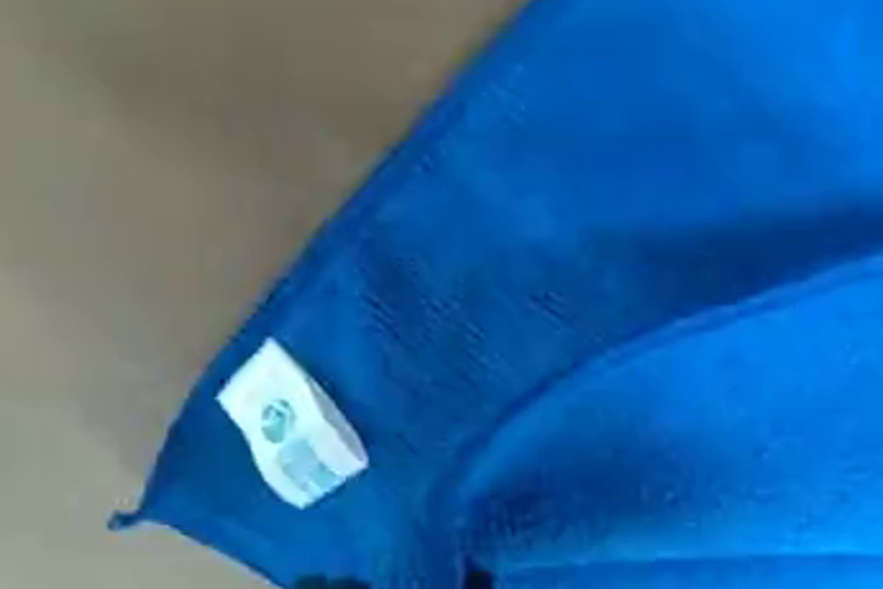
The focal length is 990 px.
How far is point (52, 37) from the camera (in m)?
0.191
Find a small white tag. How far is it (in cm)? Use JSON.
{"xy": [305, 446], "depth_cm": 22.1}
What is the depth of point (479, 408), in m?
0.215
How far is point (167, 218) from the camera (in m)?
0.206
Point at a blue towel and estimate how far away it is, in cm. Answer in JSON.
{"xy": [799, 311], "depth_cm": 19.6}
